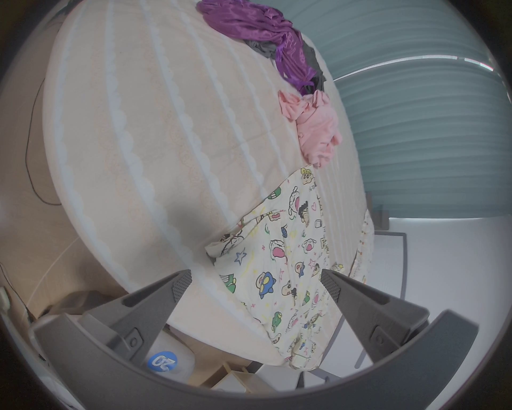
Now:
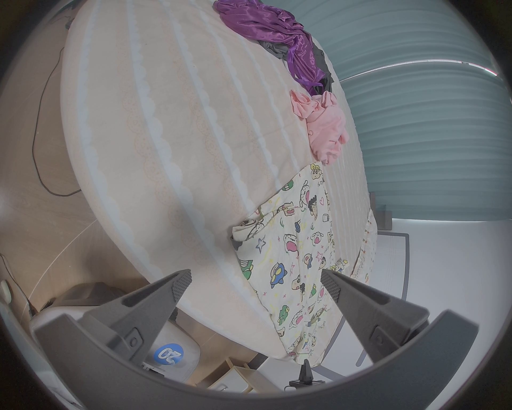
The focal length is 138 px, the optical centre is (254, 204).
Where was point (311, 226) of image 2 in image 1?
[302, 233]
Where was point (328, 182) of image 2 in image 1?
[321, 186]
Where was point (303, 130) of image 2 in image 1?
[292, 133]
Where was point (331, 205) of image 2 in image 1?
[324, 210]
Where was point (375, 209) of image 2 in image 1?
[371, 210]
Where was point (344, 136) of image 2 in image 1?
[337, 137]
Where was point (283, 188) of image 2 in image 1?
[269, 196]
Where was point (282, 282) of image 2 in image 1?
[271, 291]
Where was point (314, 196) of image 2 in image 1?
[305, 202]
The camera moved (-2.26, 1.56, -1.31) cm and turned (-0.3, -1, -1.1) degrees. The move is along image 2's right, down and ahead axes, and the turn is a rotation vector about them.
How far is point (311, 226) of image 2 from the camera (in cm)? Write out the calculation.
In image 1: (302, 233)
Lens distortion: small
With the camera's turn undone = (302, 233) rotated by (0.3, 1, 1.1) degrees = (304, 233)
Shift in x = 304 - 311 = -7 px, too small to triangulate
Estimated depth ≈ 32.7 cm
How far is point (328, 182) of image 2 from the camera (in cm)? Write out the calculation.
In image 1: (321, 186)
Lens distortion: too large to triangulate
Estimated depth ≈ 40.2 cm
